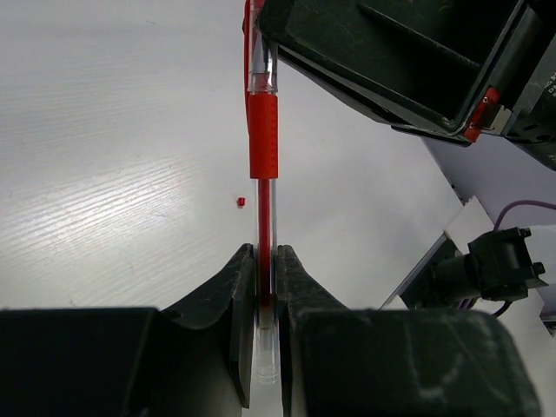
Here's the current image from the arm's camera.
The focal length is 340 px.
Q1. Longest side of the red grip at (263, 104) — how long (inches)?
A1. 1.2 inches.

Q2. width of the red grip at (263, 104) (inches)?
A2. 0.4 inches.

